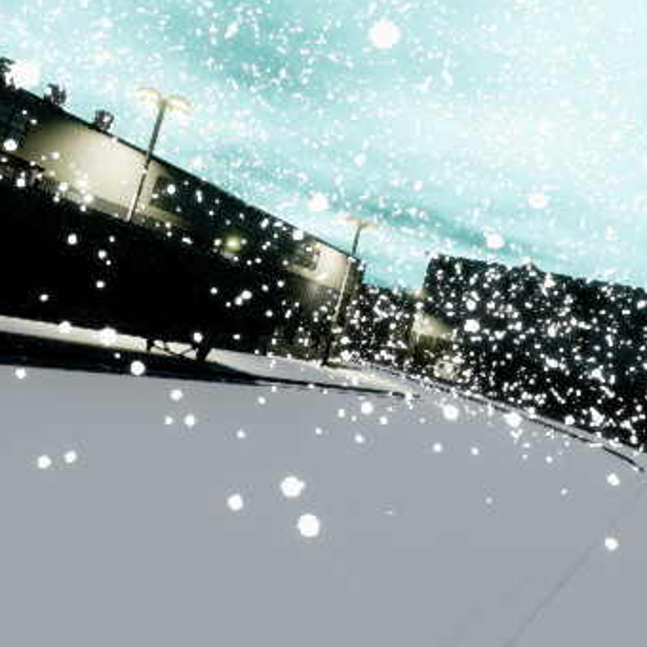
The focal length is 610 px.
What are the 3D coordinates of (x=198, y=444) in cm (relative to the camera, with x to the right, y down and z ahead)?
(-236, 217, 1137)

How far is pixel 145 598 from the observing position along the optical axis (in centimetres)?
553

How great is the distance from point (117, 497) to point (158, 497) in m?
0.64

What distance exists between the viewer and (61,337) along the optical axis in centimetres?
1744

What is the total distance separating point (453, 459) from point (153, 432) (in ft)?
34.3

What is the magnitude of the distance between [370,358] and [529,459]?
4884 cm

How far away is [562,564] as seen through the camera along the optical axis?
32.8 ft

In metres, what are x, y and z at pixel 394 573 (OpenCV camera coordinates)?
(0.79, 3.03, 8.22)

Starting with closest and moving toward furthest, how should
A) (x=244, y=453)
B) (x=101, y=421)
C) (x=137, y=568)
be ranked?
(x=137, y=568) → (x=101, y=421) → (x=244, y=453)

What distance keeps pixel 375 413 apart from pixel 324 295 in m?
19.5

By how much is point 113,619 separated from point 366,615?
109 inches

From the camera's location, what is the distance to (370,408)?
8818 millimetres

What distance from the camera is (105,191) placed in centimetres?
2482

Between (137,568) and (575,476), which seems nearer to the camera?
(137,568)

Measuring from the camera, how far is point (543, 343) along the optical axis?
76.7m

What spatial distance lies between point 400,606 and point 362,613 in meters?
0.68

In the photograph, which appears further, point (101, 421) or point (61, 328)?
point (101, 421)

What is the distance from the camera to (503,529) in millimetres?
12332

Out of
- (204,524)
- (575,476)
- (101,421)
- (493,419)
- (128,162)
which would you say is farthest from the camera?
(493,419)

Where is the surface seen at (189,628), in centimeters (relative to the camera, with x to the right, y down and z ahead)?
(-116, 249, 531)

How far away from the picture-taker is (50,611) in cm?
484

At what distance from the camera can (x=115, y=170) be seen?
2496 cm

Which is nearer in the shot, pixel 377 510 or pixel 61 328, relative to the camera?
pixel 61 328
